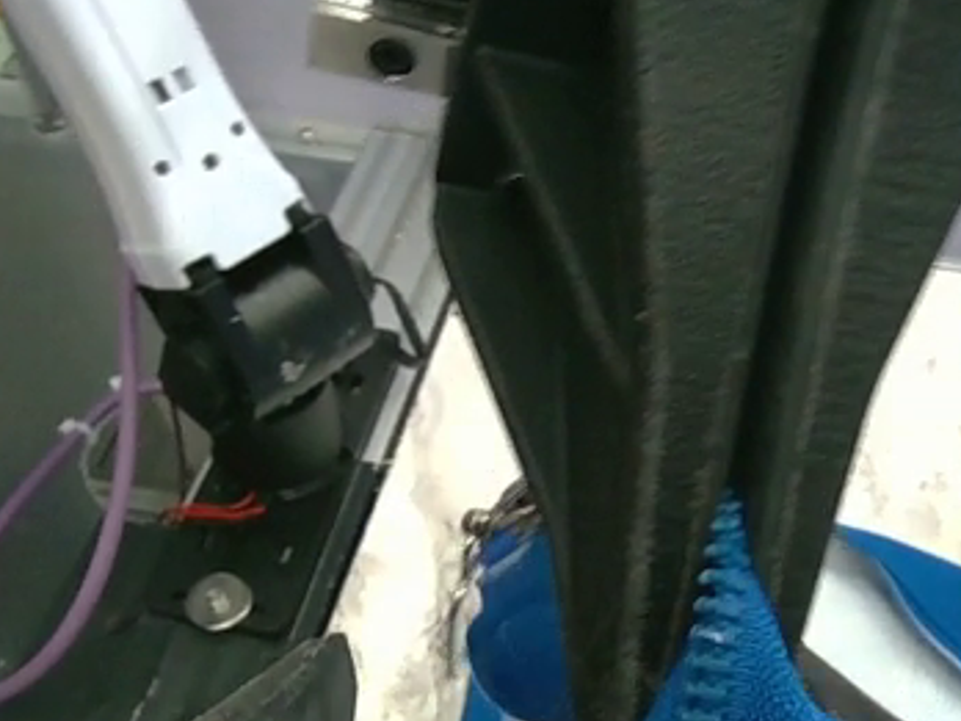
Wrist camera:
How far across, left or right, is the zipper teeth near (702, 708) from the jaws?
Right: 0.015 m
